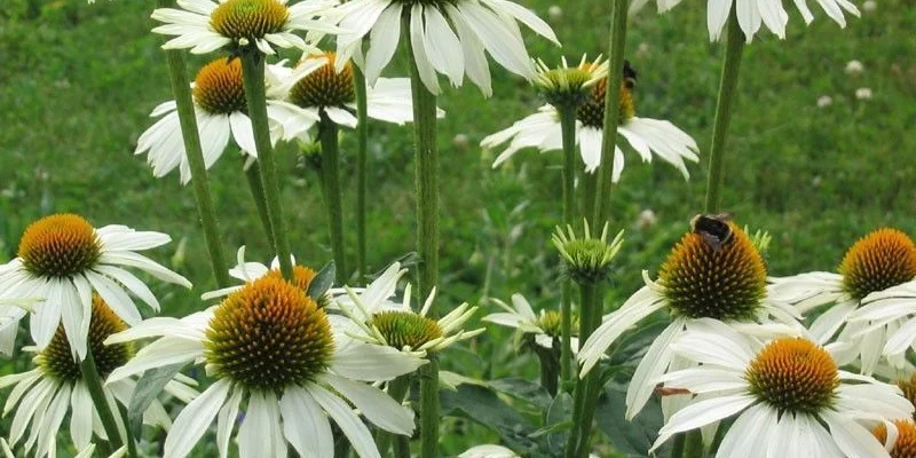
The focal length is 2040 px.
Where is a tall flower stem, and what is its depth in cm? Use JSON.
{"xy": [567, 220], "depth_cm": 73.7}
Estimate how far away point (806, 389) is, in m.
0.61
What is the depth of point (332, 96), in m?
0.77
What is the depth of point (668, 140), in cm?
80.5
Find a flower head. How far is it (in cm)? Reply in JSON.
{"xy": [593, 132], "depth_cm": 81.1}
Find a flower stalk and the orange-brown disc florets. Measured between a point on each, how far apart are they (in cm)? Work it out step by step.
Flower stalk: at (265, 151), depth ≈ 63.0 cm
Orange-brown disc florets: at (269, 336), depth ≈ 59.8 cm
Gap across the image ≈ 5.6 cm
Depth gap = 63.0 - 59.8 = 3.2 cm
Straight-line distance = √(gap across the image² + depth gap²) = √(5.6² + 3.2²) = 6.4 cm
